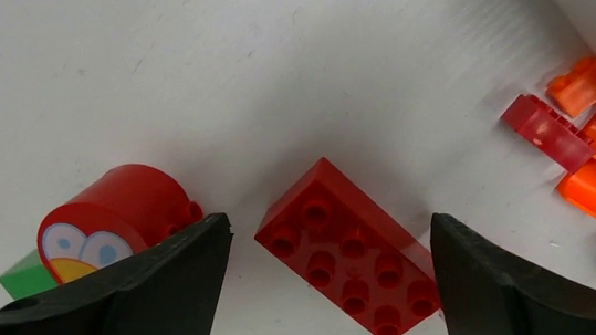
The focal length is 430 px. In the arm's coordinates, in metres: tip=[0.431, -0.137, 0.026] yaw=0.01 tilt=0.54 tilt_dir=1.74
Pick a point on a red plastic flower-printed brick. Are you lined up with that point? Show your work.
Red plastic flower-printed brick: pixel (324, 229)
Spot straight below the gripper: (326, 222)
Gap right in the image ~ 0.001 m
Gap up in the image ~ 0.006 m
Image right, in the arm's axes = (cos(yaw), sin(yaw)) = (cos(0.01), sin(0.01)) = (1.000, 0.010)
Image up, in the arm's axes = (-sin(yaw), cos(yaw)) = (-0.010, 1.000)
Move = gap right * image right + gap up * image up = 0.001 * (1.000, 0.010) + 0.006 * (-0.010, 1.000) = (0.001, 0.006) m
Goal = tip + move = (0.431, -0.137) + (0.001, 0.006) = (0.432, -0.131) m
Distance to move = sqrt(0.001**2 + 0.006**2) = 0.006 m
Lined up (within 0.02 m)? 0.006 < 0.02, so yes
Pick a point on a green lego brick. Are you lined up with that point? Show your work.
Green lego brick: pixel (27, 279)
Spot straight below the gripper: (326, 222)
Gap right in the image ~ -0.098 m
Gap up in the image ~ -0.014 m
Image right, in the arm's axes = (cos(yaw), sin(yaw)) = (cos(0.01), sin(0.01)) = (1.000, 0.010)
Image up, in the arm's axes = (-sin(yaw), cos(yaw)) = (-0.010, 1.000)
Move = gap right * image right + gap up * image up = -0.098 * (1.000, 0.010) + (-0.014) * (-0.010, 1.000) = (-0.098, -0.015) m
Goal = tip + move = (0.431, -0.137) + (-0.098, -0.015) = (0.333, -0.152) m
Distance to move = sqrt((-0.098)**2 + (-0.015)**2) = 0.099 m
Lined up (within 0.02 m)? 0.099 >= 0.02, so no
